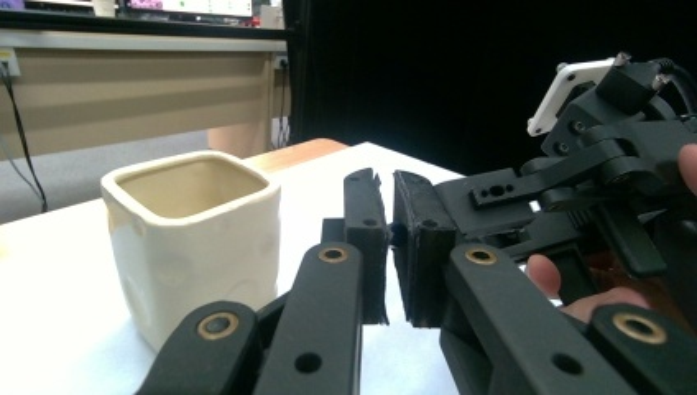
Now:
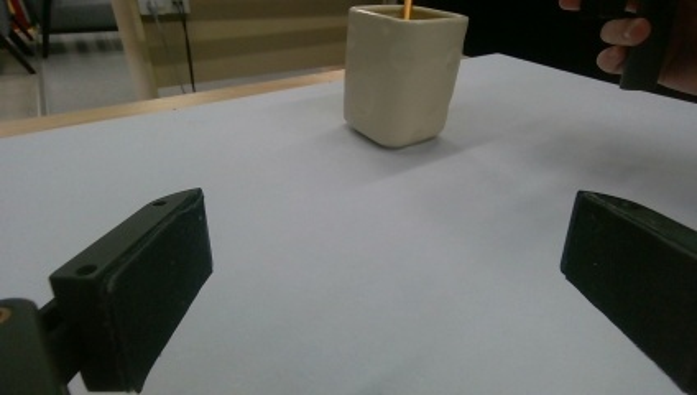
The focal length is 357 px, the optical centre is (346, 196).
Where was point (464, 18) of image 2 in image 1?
[273, 190]
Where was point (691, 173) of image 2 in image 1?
hidden
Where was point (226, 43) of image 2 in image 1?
[76, 109]
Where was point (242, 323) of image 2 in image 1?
out of view
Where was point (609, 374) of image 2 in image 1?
out of view
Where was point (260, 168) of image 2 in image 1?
out of view
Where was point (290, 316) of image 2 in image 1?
out of view
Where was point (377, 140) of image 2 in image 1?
hidden
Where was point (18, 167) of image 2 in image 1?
out of view
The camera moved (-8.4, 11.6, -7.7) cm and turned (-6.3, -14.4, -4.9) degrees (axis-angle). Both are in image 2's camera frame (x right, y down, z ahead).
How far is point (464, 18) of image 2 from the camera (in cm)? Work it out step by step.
Same point in image 1: (273, 190)
Lens distortion: small
Corrected for the turn = (273, 190) rotated by (6.3, 14.4, 4.9) degrees = (366, 148)
Shift in y = 148 − 18 = 130 px
Pixels from centre = 148 − 196 = -48 px
Depth = (focal length × move down − pixels from centre × move ahead) ÷ shift = (357 × 11.6 − (-48) × (-7.7)) ÷ 130 = (4141.2 − 369.6) ÷ 130 = 3771.6 ÷ 130 = 29.0 cm
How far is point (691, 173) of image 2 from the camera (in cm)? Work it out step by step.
Same point in image 1: hidden, so can't triangulate
Estimated depth ≈ 31.6 cm
